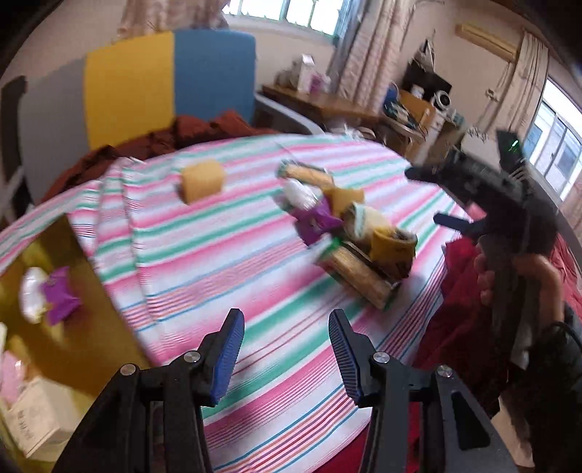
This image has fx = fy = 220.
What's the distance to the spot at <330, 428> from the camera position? 0.159 m
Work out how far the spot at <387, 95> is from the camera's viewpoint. 1.391 m
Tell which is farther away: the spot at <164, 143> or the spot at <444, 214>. the spot at <164, 143>
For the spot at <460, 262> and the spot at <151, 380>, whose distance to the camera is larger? the spot at <460, 262>
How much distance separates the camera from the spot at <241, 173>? 0.387 m
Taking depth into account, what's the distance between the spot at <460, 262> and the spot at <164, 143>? 0.855 m
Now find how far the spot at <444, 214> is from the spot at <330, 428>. 0.286 m
